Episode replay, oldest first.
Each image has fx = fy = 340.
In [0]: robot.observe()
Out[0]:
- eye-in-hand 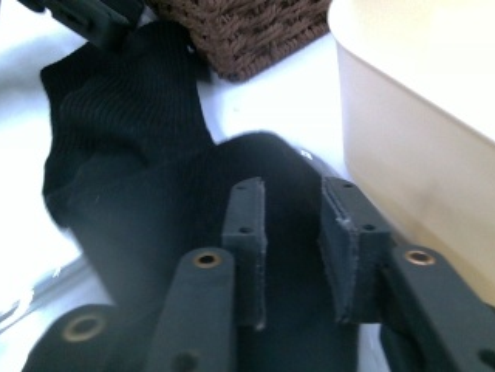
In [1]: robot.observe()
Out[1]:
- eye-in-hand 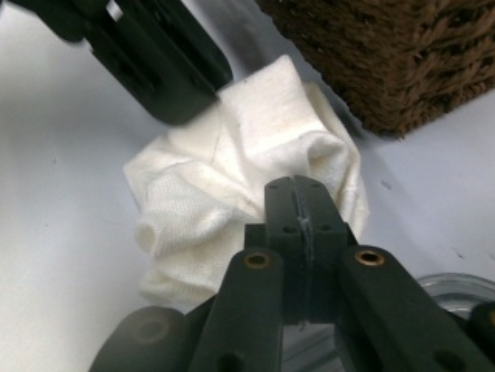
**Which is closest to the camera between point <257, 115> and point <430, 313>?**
That's point <430, 313>.

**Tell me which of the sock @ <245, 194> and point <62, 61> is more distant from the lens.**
Point <62, 61> is more distant.

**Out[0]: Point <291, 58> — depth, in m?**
It's about 0.210 meters away.

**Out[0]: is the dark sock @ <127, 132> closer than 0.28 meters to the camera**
Yes.

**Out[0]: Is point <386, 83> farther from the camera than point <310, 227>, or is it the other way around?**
Point <310, 227>, I'd say.

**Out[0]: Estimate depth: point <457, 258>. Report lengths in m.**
0.110 meters.

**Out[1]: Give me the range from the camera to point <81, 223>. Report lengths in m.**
About 0.149 meters.

